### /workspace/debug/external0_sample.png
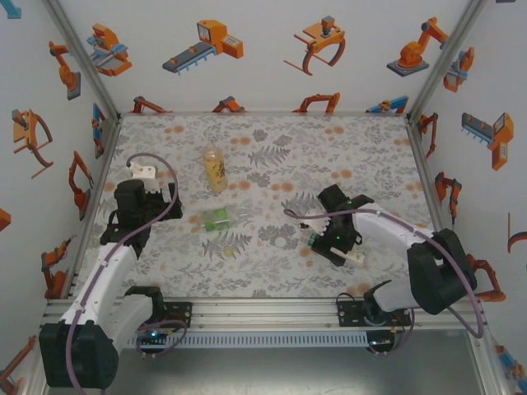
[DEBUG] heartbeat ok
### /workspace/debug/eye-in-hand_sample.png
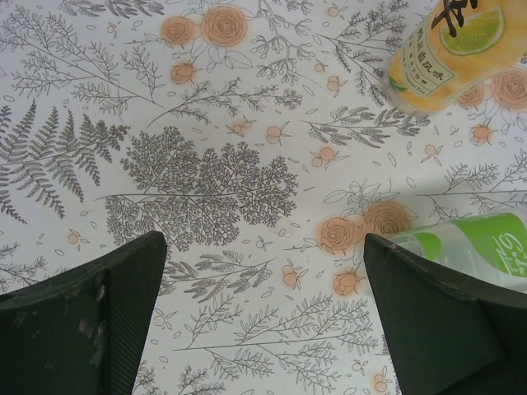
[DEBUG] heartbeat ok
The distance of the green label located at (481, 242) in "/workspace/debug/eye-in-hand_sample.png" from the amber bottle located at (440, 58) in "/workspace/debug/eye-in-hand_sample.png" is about 12.2 cm.
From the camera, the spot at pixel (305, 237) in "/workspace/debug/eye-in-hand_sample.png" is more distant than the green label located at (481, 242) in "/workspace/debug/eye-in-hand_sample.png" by 5.5 cm.
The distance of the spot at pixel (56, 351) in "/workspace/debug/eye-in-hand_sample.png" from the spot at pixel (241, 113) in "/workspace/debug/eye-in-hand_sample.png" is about 23.0 cm.
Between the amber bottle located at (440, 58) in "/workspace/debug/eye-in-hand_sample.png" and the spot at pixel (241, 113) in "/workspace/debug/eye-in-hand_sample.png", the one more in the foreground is the amber bottle located at (440, 58) in "/workspace/debug/eye-in-hand_sample.png".
